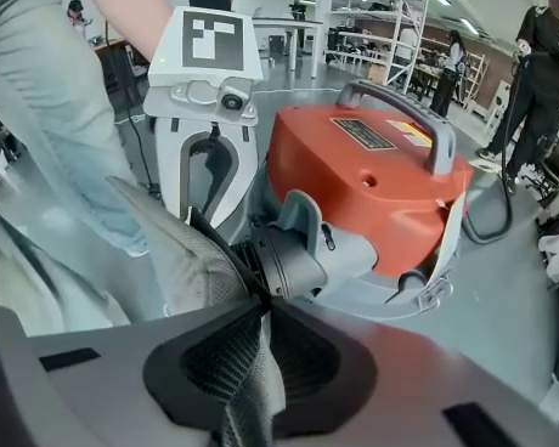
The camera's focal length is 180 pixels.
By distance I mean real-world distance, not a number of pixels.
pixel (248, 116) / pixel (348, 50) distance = 395.7cm
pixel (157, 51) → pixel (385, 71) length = 327.2cm
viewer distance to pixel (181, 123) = 13.3cm
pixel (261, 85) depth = 163.7cm
